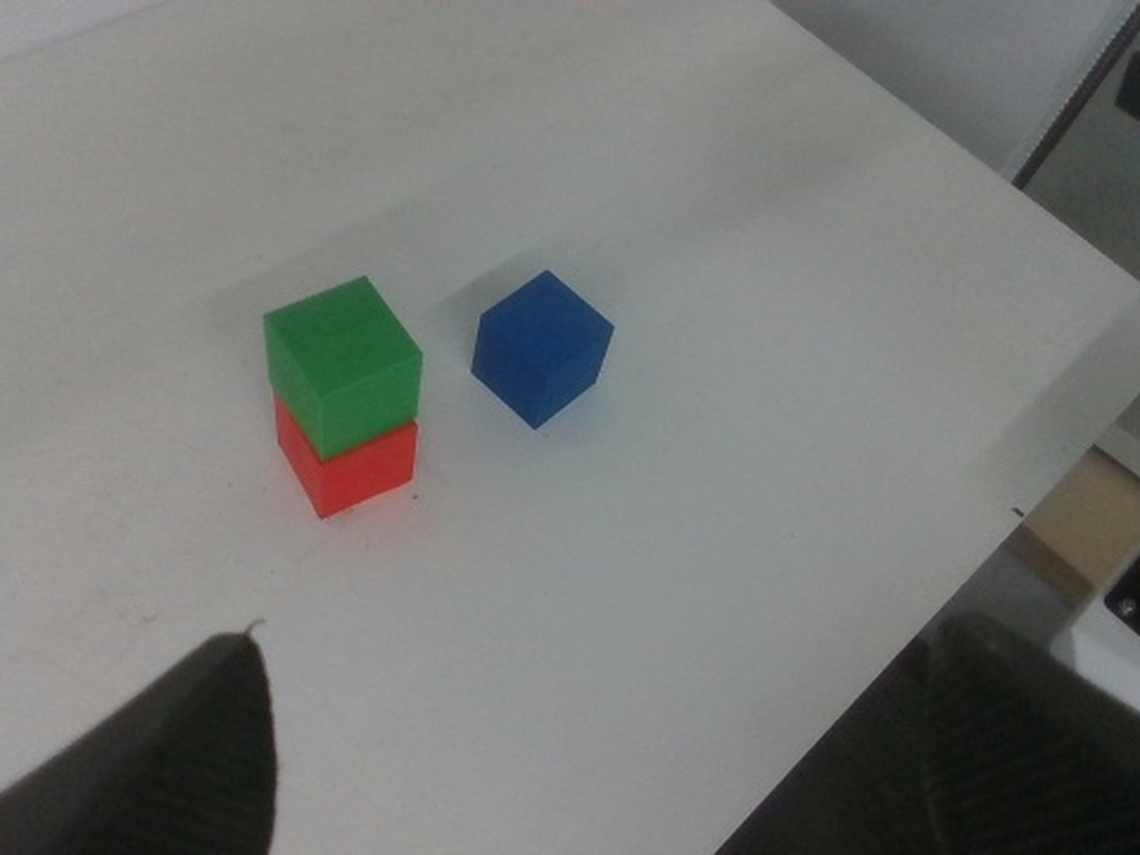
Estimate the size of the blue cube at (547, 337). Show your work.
Real size ≈ 6.8 cm
Opposite edges: (496, 394), (582, 299)
Apparent size = √((582 − 496)² + (394 − 299)²) = 128 px
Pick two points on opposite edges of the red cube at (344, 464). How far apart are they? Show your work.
Real size ≈ 6.1 cm
Opposite edges: (286, 455), (412, 476)
Apparent size = √((412 − 286)² + (476 − 455)²) = 128 px
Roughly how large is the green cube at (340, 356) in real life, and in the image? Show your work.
Real size ≈ 6.7 cm
Opposite edges: (314, 298), (377, 436)
Apparent size = √((377 − 314)² + (436 − 298)²) = 152 px
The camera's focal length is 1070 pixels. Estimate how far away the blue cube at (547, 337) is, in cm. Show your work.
Depth = focal length × real size ÷ apparent size = 1070 × 6.8 ÷ 128 = 56.8 cm
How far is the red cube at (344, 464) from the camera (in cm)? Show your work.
Depth = focal length × real size ÷ apparent size = 1070 × 6.1 ÷ 128 = 51.0 cm
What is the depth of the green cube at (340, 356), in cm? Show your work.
Depth = focal length × real size ÷ apparent size = 1070 × 6.7 ÷ 152 = 47.2 cm
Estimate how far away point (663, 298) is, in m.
0.63
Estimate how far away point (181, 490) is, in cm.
51.8
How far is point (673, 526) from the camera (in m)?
0.55
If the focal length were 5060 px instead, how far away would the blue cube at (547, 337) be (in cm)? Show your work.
Depth = focal length × real size ÷ apparent size = 5060 × 6.8 ÷ 128 = 268.8 cm
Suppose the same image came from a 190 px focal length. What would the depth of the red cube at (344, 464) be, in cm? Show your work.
Depth = focal length × real size ÷ apparent size = 190 × 6.1 ÷ 128 = 9.1 cm
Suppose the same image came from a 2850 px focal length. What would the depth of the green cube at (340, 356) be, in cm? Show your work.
Depth = focal length × real size ÷ apparent size = 2850 × 6.7 ÷ 152 = 125.6 cm
